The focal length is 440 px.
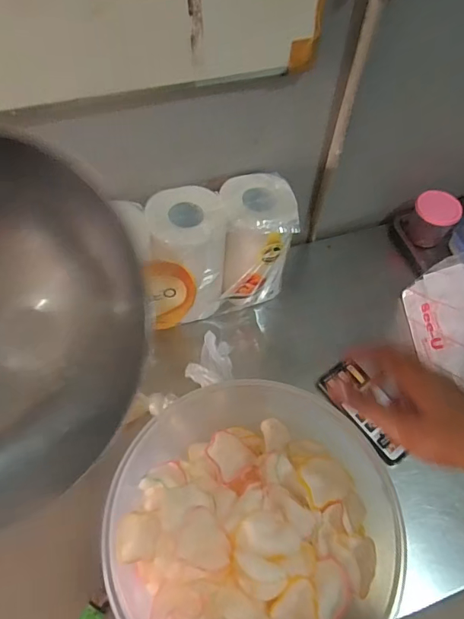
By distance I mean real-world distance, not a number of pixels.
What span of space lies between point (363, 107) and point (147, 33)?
21.66 inches

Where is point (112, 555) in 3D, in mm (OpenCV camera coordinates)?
(-103, 212, 382)

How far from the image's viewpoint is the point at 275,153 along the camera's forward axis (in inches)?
25.23

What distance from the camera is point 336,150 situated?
0.676 m

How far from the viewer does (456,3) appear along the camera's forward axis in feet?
2.512

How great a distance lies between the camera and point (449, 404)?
0.353m

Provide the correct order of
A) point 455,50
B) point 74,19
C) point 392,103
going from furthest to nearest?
point 392,103, point 455,50, point 74,19

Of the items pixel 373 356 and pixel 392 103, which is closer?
pixel 373 356

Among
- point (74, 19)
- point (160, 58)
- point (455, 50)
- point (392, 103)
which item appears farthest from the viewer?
point (392, 103)

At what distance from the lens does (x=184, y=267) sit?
0.618 m

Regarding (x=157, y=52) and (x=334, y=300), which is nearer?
(x=157, y=52)

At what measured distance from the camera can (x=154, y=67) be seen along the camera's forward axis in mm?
557

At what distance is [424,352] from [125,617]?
557 millimetres

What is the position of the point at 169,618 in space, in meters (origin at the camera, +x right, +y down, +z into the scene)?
(-0.056, 0.274, 0.392)

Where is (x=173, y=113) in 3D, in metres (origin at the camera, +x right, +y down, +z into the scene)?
(-0.075, -0.250, 0.565)

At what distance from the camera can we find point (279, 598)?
386 mm

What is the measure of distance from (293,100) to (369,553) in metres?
0.533

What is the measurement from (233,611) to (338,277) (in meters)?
0.593

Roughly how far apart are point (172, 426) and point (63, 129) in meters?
0.397

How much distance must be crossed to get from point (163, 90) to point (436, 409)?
0.468 m

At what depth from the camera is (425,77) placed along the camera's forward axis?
850mm

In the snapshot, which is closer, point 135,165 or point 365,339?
point 135,165

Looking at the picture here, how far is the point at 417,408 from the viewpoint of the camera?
356 millimetres
